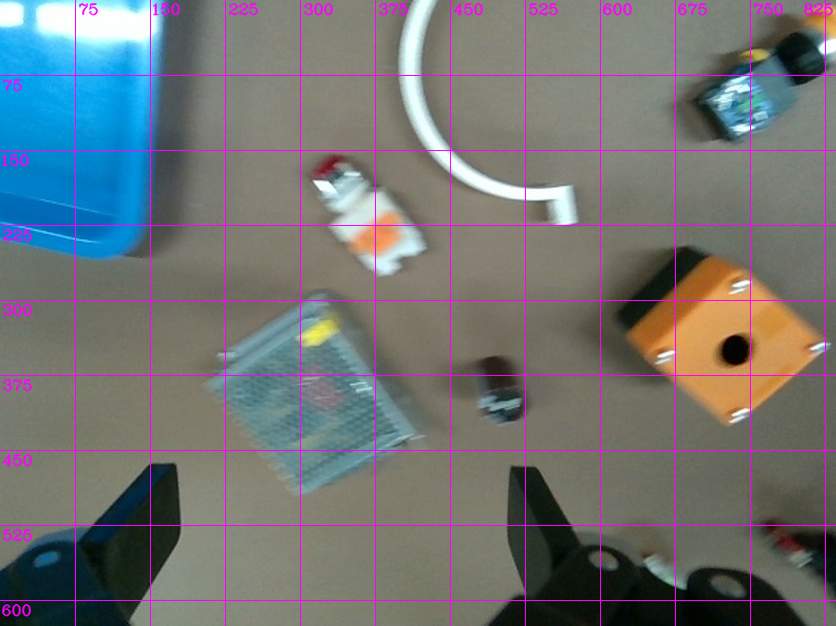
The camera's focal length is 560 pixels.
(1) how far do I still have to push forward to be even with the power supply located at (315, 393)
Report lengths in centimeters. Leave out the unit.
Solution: 21.7
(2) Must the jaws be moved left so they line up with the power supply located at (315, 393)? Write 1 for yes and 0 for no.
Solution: 1
